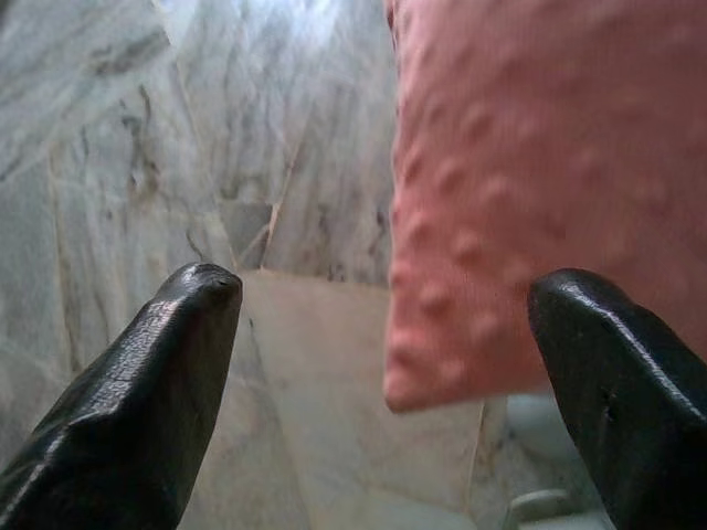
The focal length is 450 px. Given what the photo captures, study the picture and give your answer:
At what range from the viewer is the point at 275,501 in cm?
52.1

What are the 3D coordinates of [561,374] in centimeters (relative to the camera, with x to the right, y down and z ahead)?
(4.0, 2.1, 8.8)

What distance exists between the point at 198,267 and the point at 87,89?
39.37 inches

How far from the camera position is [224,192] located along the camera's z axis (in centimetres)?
68.5

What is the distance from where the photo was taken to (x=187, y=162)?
2.408ft

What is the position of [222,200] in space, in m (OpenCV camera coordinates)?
(-0.205, -0.099, 0.683)

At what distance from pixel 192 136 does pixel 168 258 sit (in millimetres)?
213

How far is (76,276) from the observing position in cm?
75.8

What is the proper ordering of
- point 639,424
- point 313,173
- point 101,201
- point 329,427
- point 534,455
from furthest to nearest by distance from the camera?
point 101,201, point 313,173, point 329,427, point 534,455, point 639,424

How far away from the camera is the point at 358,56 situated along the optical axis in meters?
0.665

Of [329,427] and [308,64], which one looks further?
[308,64]

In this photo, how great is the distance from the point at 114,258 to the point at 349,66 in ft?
1.599

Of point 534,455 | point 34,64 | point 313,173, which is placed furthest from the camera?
point 34,64

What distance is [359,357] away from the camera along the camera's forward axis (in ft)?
1.759

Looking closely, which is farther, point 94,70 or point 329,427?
point 94,70

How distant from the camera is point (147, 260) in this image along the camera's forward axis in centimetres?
71.0

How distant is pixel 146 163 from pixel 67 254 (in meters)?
0.210

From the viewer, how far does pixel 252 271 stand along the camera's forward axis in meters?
0.625

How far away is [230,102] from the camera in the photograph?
0.736m

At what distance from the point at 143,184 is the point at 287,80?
302 mm

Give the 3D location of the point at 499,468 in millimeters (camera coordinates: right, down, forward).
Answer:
(142, 202, 448)

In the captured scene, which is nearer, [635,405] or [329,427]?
[635,405]

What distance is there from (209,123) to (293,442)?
1.701 feet
